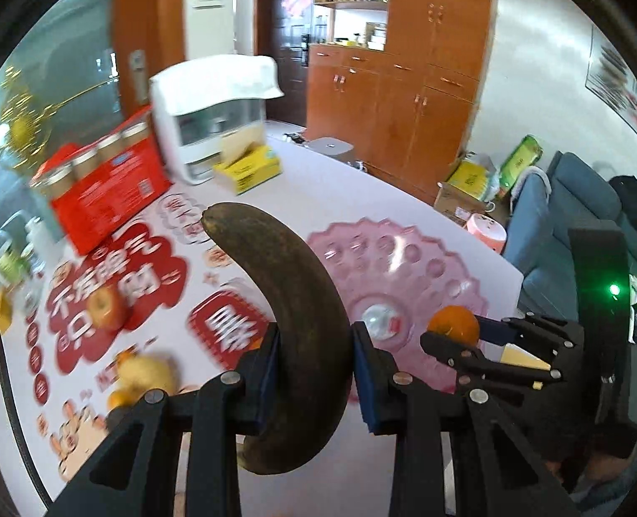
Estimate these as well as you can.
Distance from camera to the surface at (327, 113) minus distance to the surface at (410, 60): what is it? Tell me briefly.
27.9 inches farther.

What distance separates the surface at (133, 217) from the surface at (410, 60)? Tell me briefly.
They're about 70.0 inches apart.

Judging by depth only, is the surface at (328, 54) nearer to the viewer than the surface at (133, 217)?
no

